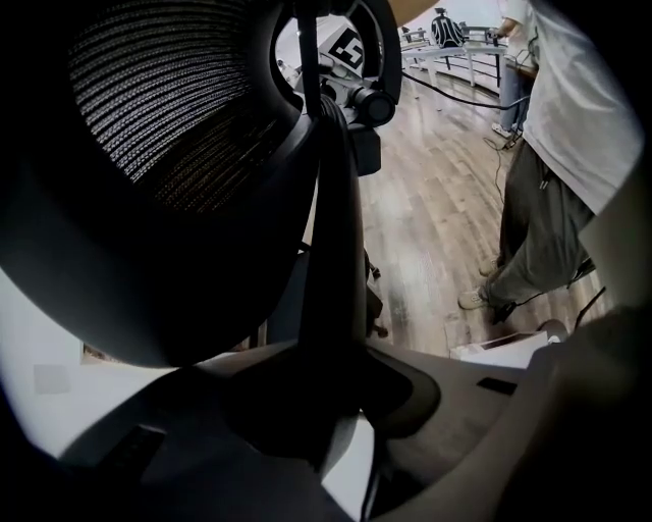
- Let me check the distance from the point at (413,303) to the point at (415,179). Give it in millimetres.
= 1077
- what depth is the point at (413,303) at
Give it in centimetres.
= 90.4
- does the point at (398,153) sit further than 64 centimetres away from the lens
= Yes.
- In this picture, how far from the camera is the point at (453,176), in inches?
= 39.4
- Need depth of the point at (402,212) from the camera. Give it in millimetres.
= 1154
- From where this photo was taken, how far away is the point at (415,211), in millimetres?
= 1103
